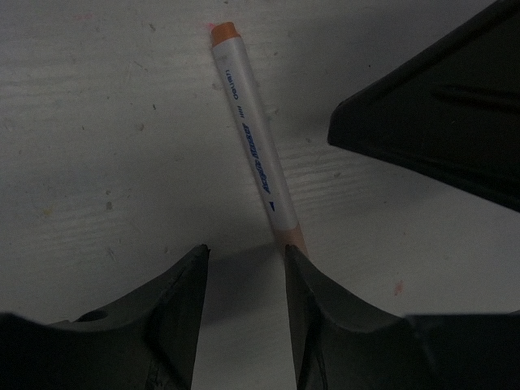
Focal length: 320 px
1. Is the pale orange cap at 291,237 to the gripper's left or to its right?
right
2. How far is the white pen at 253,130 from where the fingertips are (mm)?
55
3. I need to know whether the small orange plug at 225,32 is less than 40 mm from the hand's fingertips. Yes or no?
no
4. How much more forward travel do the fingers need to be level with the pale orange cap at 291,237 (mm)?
9
